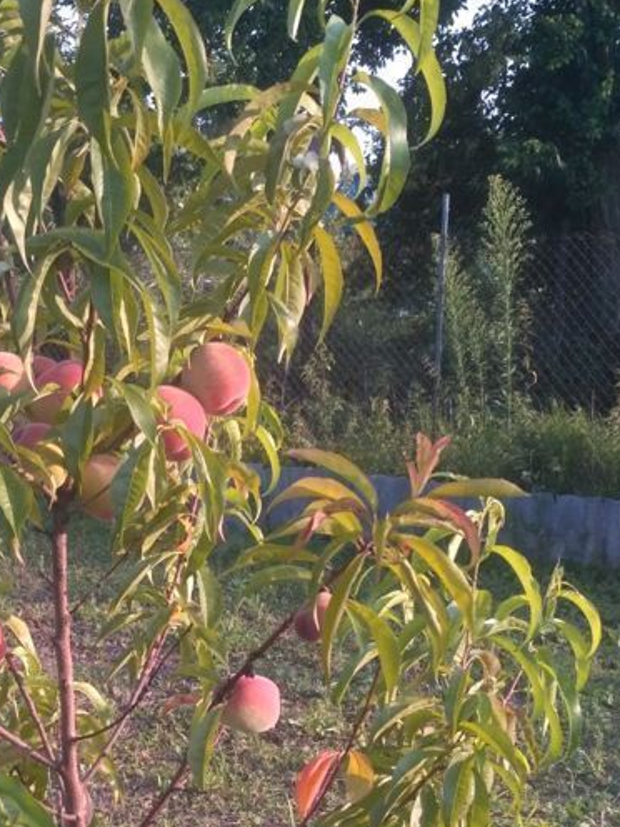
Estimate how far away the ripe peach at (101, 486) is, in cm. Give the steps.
Edges: (103, 453), (94, 518)
Physical size ~ 6.1 cm
Size in pixels = sqrt((103 - 94)**2 + (518 - 453)**2) = 66 px
Focal length ~ 1280 px
Distance = focal length * physical size / size in pixels = 1280 * 6.1 / 66 = 118.3 cm
